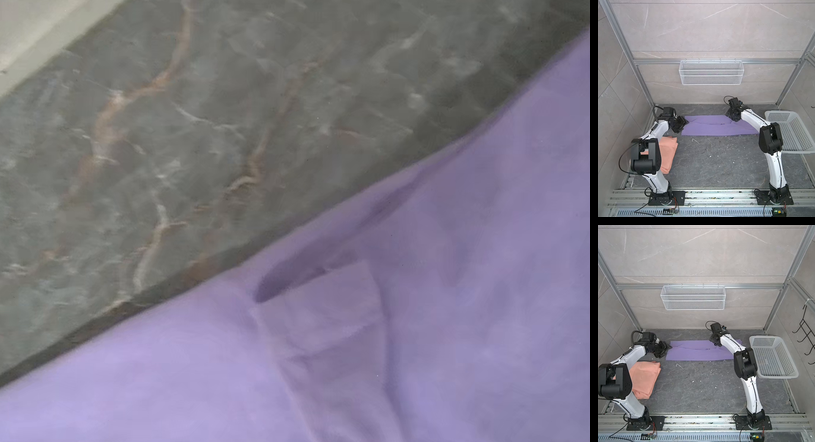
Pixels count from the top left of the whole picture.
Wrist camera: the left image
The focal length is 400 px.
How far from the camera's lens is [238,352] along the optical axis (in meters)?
0.165

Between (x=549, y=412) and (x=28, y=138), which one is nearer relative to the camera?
(x=549, y=412)

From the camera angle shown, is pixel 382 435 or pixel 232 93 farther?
pixel 232 93

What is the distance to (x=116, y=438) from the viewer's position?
0.556ft

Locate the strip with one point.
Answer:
[344,379]

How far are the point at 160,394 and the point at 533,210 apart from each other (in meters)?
0.162

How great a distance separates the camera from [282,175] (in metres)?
0.174

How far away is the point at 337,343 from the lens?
0.150 meters

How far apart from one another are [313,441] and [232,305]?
59 mm

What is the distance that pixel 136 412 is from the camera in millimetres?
169

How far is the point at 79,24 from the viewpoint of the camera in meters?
0.212

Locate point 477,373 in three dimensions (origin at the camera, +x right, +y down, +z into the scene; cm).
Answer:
(6.4, 5.1, 14.7)

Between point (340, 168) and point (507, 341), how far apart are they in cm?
8.5

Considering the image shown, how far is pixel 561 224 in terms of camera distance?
15.0cm

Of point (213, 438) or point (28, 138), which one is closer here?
point (213, 438)

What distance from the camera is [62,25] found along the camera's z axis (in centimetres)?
21.5

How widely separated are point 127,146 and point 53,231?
0.189 ft

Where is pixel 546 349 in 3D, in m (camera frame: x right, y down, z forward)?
(0.084, 0.042, 0.144)
